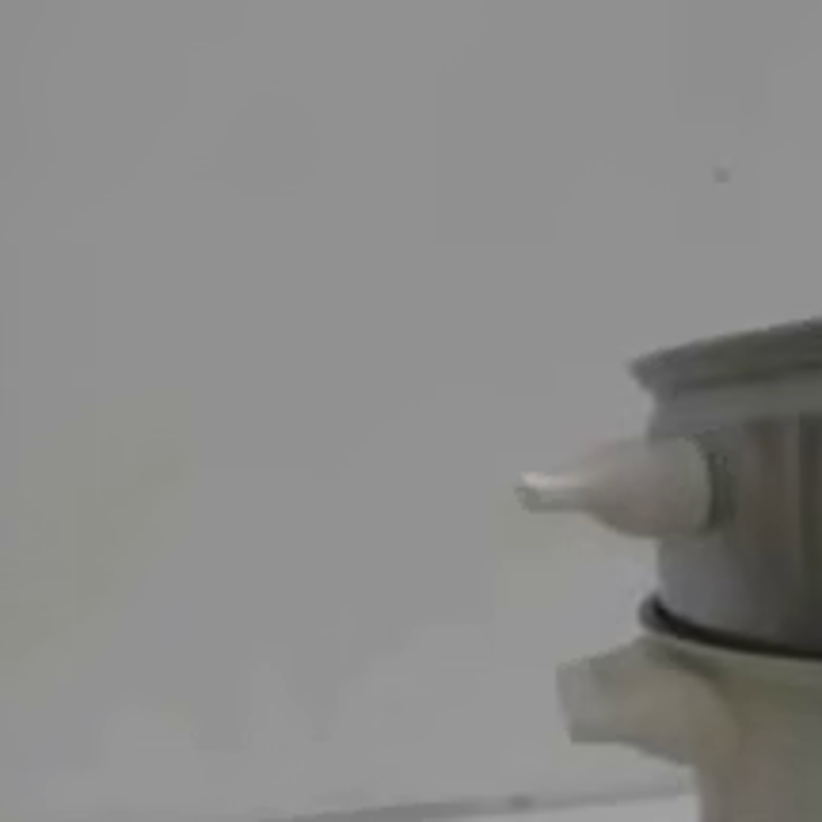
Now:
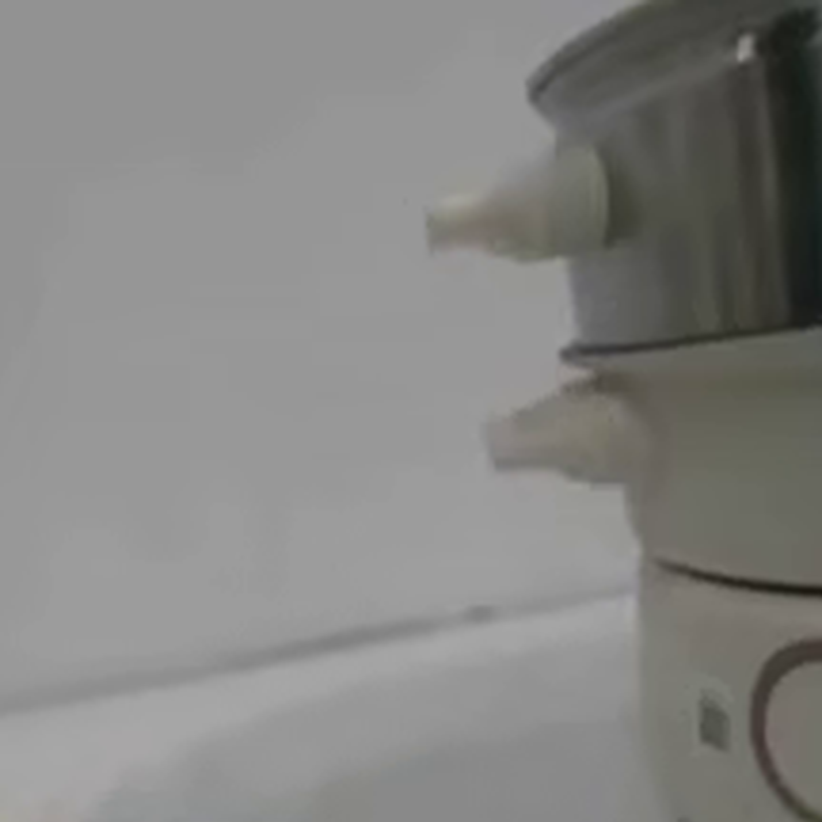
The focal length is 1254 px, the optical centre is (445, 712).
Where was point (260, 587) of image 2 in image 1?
[306, 761]
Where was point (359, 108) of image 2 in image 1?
[445, 313]
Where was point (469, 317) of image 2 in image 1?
[536, 517]
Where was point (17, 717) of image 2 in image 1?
out of view
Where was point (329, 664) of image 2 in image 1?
out of view
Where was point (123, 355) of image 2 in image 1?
[194, 527]
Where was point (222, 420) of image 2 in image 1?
[284, 596]
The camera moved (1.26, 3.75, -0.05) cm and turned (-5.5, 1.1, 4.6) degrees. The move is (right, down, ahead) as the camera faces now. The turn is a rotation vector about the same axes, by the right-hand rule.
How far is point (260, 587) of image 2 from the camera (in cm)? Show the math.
Same point in image 1: (306, 761)
Lens distortion: small
Corrected for the turn = (306, 761) rotated by (5.5, -1.1, -4.6) degrees = (281, 653)
Shift in y = 653 − 587 = 66 px
Pixels from centre = 653 − 712 = -59 px
Depth = (focal length × move down − pixels from centre × move ahead) / shift = (1254 × 3.75 − (-59) × (-0.05)) / 66 = (4702.5 − 2.95) / 66 = 4699.55 / 66 = 71.2 cm
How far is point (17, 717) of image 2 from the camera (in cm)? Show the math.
Same point in image 1: out of view, so can't triangulate
Estimated depth ≈ 71.0 cm
